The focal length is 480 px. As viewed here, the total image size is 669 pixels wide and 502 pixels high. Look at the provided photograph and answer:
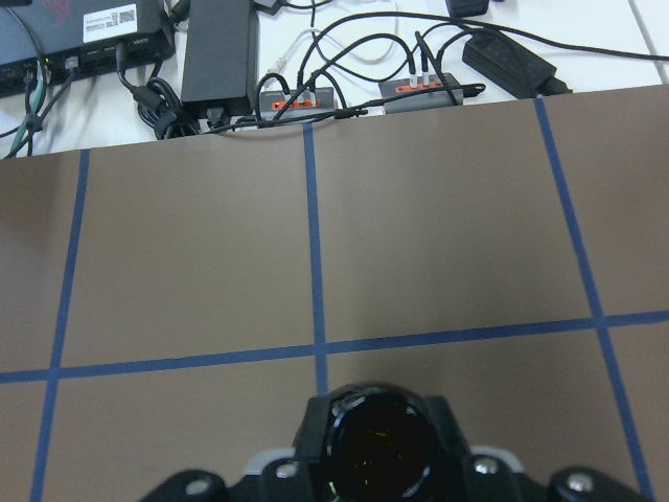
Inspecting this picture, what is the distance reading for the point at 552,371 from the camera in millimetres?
402

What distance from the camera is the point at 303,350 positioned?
42.3 centimetres

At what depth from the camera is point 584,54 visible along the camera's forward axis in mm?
601

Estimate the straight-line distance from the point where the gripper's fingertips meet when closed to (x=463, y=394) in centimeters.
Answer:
26.4

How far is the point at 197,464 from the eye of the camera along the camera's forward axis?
1.294ft

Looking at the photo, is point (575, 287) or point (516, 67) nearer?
point (575, 287)

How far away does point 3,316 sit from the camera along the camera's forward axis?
45.6cm

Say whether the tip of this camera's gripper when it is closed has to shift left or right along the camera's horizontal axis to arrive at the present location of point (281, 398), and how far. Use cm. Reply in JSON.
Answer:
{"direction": "left", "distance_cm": 6.0}

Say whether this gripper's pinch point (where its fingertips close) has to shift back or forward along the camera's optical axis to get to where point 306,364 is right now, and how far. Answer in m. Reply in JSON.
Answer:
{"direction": "forward", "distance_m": 0.258}

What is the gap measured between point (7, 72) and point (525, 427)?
2.342 feet

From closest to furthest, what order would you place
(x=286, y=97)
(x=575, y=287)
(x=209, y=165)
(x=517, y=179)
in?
(x=575, y=287)
(x=517, y=179)
(x=209, y=165)
(x=286, y=97)

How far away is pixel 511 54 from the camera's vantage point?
58.1 centimetres

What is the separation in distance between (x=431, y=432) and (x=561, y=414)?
30.5 centimetres

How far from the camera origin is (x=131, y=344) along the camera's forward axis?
1.434 ft

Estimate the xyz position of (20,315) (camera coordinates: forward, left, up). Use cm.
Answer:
(45.6, 30.1, -6.2)

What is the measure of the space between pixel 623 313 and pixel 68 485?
0.49 meters

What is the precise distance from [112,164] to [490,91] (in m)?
0.44

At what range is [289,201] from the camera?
0.48 metres

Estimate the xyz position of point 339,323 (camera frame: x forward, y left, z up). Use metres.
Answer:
(0.430, 0.000, -0.065)

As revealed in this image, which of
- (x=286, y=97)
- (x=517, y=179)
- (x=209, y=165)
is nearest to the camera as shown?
(x=517, y=179)

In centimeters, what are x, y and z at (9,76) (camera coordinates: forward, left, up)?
(61.6, 42.2, 22.2)

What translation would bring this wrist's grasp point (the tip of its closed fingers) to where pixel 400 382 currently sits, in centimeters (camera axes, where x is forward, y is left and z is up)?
(24.7, -4.0, -5.3)

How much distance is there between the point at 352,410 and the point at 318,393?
0.911 feet

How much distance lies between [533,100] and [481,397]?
307mm

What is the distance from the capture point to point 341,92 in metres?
0.58

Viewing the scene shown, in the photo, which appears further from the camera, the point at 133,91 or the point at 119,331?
the point at 133,91
